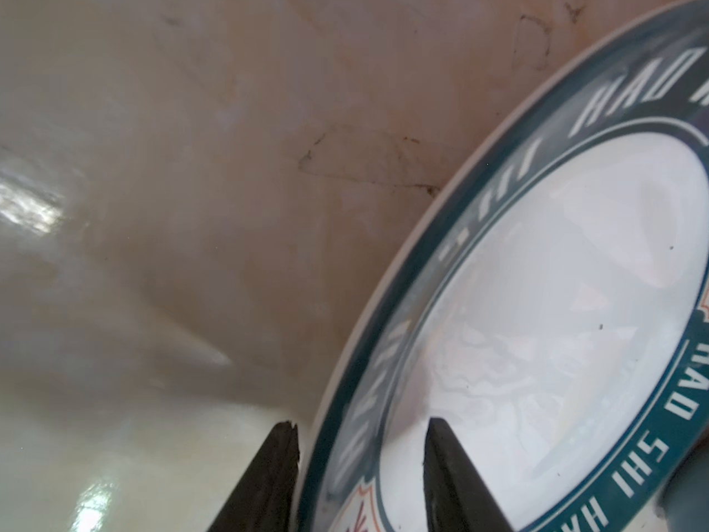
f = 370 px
To center on the plate at <590, 267>, the arm must translate right.
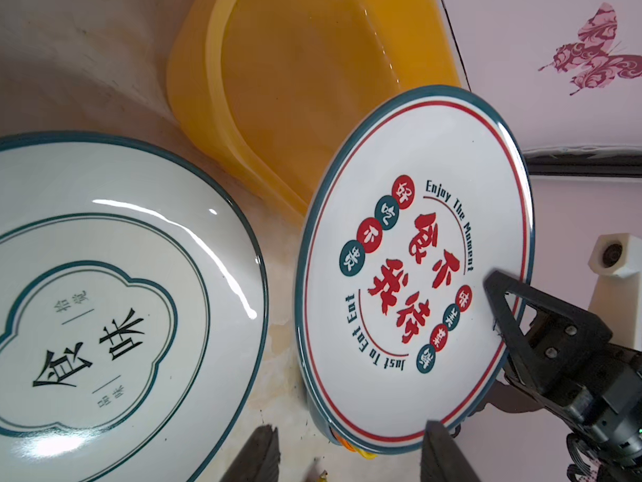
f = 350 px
To center on the yellow-orange plastic bin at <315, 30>, the arm must translate left.
